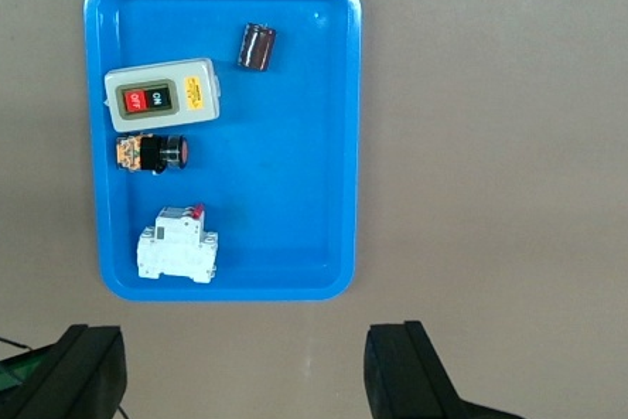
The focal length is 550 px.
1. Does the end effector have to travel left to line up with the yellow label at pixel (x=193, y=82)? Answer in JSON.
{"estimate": true}
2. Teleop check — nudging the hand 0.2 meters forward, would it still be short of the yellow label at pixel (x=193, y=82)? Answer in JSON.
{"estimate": true}
